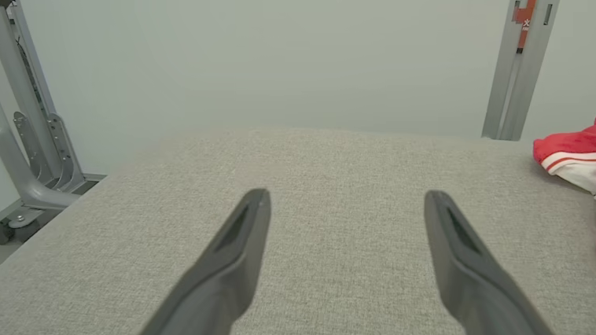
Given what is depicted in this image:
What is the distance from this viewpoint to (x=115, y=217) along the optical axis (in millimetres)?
359

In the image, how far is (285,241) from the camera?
0.990 ft

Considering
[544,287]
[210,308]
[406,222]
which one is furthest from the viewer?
[406,222]

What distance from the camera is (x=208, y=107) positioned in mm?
871

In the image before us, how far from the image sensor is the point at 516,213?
0.31 metres

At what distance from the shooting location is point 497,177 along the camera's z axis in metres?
0.36

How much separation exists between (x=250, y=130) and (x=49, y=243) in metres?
0.25

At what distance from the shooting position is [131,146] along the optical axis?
3.159 ft

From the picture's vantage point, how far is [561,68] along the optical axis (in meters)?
0.66

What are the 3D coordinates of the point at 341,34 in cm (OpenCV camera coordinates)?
(8.3, -25.4, 73.5)

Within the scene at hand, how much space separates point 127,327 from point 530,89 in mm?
749

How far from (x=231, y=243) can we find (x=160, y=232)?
0.26 metres

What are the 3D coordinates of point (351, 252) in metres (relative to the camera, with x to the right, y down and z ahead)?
(0.040, 0.064, 0.285)

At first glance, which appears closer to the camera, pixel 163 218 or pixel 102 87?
pixel 163 218

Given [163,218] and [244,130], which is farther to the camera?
[244,130]

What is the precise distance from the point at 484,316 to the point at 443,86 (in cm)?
73.7

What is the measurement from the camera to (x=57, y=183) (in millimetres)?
1016

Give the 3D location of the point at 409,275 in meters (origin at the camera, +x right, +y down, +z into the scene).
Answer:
(0.078, 0.076, 0.261)

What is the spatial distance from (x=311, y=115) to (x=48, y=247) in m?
0.57

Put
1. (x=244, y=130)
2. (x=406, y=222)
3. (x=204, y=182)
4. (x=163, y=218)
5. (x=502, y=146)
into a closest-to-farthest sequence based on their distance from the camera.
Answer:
(x=406, y=222) → (x=163, y=218) → (x=204, y=182) → (x=502, y=146) → (x=244, y=130)

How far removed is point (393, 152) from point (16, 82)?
878 mm

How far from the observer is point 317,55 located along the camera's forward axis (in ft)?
2.50
